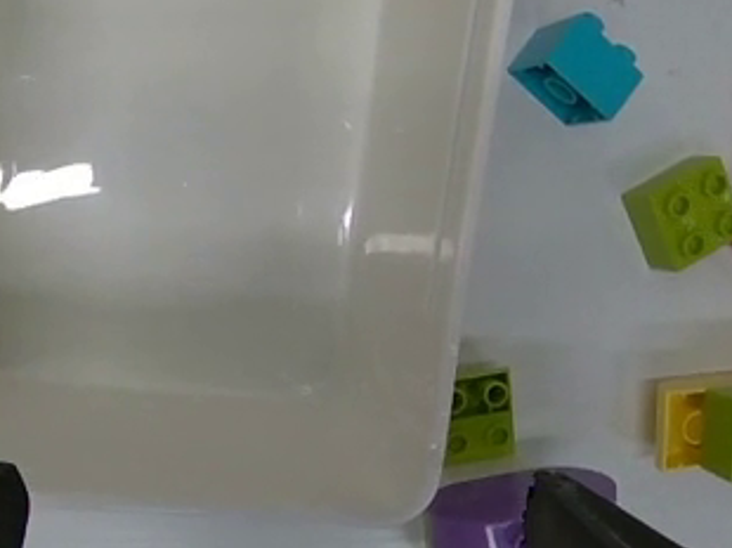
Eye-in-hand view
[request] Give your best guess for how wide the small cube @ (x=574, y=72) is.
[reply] roughly 3.8cm
